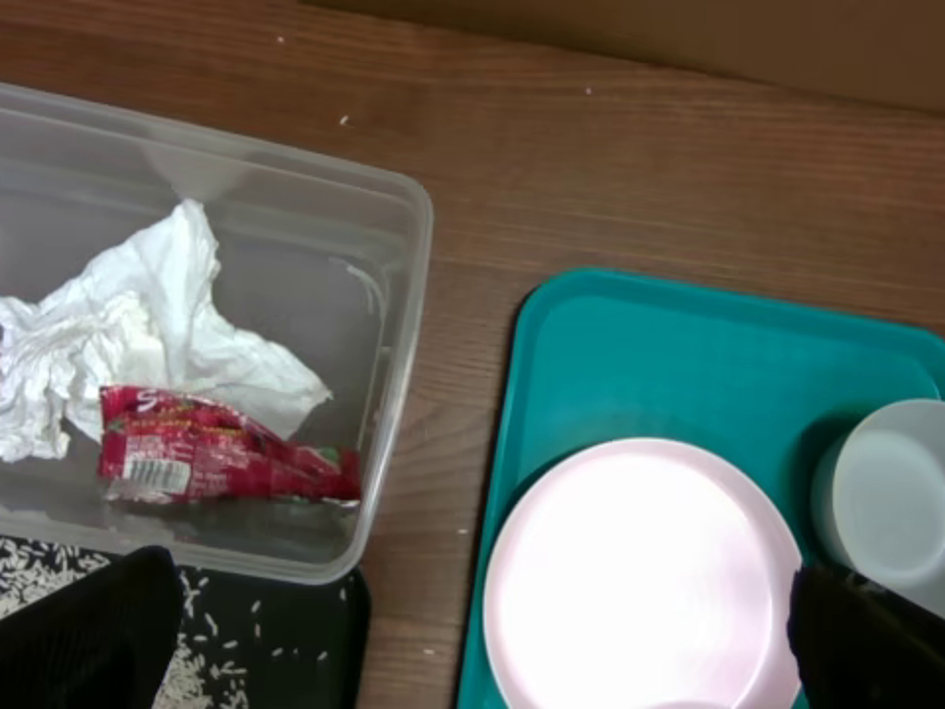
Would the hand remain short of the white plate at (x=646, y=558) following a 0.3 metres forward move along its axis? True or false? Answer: False
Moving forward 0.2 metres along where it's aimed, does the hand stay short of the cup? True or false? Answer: True
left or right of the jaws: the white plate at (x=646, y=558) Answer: Right
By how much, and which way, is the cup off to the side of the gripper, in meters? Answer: 0.27 metres right
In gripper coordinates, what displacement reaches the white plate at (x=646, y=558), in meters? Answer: 0.09 metres right, 0.20 metres down, 0.21 metres forward
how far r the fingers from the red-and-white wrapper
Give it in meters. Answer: 0.28 metres
